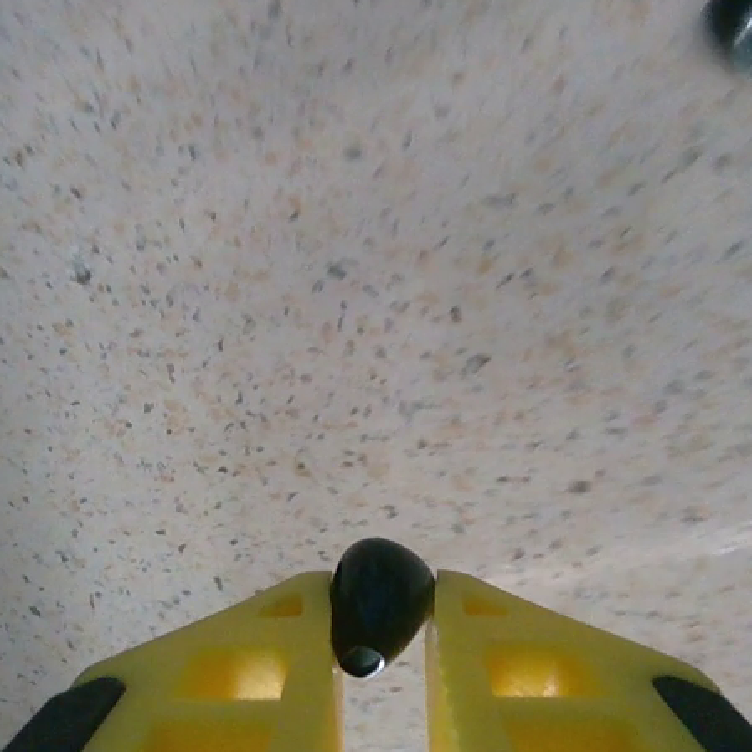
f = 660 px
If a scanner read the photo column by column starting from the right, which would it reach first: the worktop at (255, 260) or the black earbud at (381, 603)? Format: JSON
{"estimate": "the black earbud"}
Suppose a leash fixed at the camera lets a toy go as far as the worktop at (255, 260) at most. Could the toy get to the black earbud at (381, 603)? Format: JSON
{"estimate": "yes"}
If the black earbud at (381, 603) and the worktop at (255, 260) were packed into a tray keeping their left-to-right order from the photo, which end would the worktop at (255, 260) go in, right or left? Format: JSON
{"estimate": "left"}
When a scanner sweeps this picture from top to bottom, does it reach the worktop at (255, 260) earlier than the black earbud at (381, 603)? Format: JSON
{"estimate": "yes"}
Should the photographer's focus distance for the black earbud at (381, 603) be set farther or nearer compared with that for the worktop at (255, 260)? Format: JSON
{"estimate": "nearer"}
